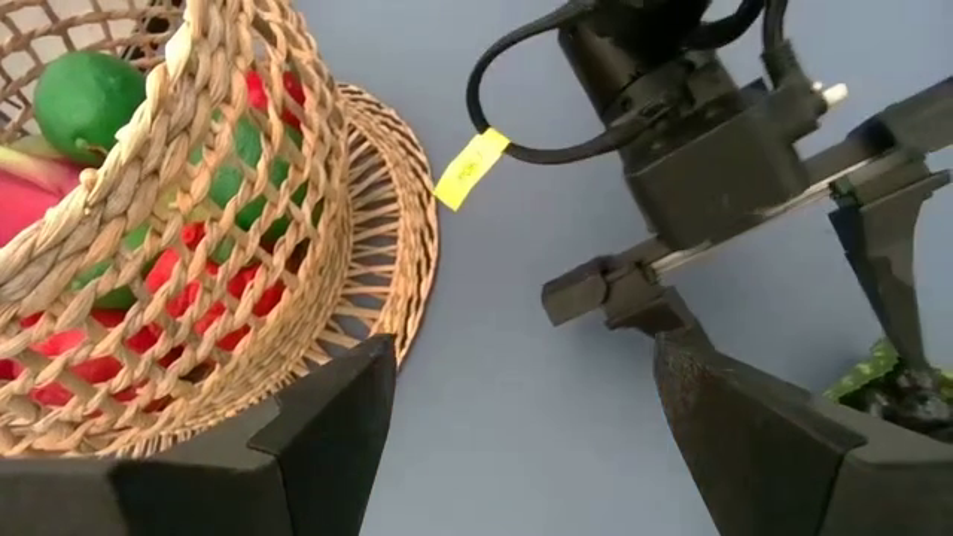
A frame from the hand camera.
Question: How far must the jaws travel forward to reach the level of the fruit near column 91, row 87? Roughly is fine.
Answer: 204 mm

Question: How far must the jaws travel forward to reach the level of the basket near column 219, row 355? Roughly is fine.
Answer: 107 mm

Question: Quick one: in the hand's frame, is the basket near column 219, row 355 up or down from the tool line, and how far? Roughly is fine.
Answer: down: 61 mm

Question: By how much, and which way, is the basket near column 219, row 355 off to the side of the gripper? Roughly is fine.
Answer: left: 136 mm

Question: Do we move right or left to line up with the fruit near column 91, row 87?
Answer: left

